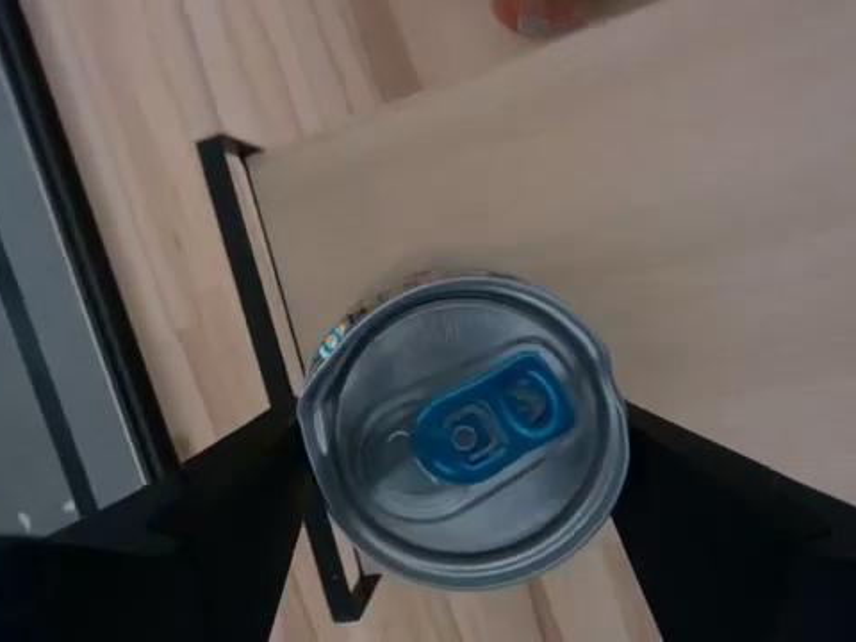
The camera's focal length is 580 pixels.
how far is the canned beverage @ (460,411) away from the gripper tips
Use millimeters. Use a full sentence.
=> The canned beverage @ (460,411) is located 23 millimeters from the end effector's fingertips.
